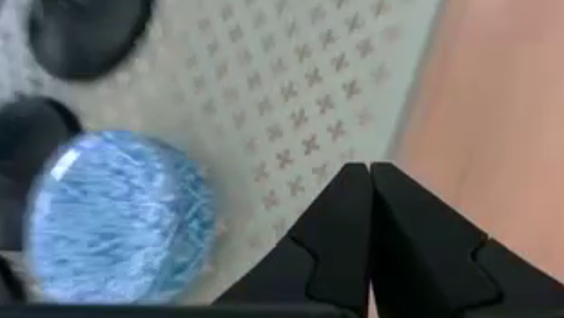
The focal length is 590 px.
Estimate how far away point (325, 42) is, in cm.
22.4
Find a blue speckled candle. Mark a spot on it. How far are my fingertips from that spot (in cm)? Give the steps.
Where the fingertips would meet: at (364, 188), depth ~ 11.0 cm
Blue speckled candle: at (120, 215), depth ~ 19.1 cm
Forward = object depth - fingertip depth = 19.1 - 11.0 = 8.1 cm
Right of the fingertips ~ -7.2 cm
Down from the fingertips ~ 2.3 cm
Distance = sqrt(forward**2 + right**2 + down**2) = sqrt(8.1**2 + (-7.2)**2 + 2.3**2) = 11.1 cm
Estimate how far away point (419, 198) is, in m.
0.088
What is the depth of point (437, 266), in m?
0.067
